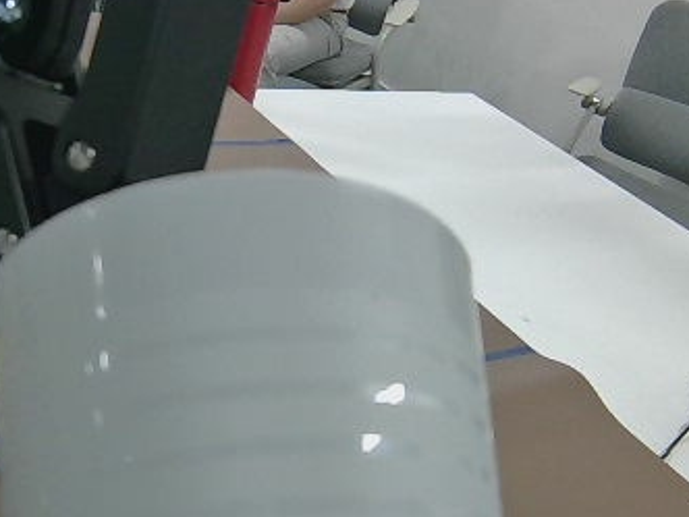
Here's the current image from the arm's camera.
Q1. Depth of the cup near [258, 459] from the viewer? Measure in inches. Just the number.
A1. 4

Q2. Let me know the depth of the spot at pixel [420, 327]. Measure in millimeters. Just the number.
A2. 131

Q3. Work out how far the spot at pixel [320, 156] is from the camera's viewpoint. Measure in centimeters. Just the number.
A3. 137

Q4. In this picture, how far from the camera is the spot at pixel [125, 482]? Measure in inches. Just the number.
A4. 5

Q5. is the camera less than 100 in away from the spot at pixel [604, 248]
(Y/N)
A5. Y

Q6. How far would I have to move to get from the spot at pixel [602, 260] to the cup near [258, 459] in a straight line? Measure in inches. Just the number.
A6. 50

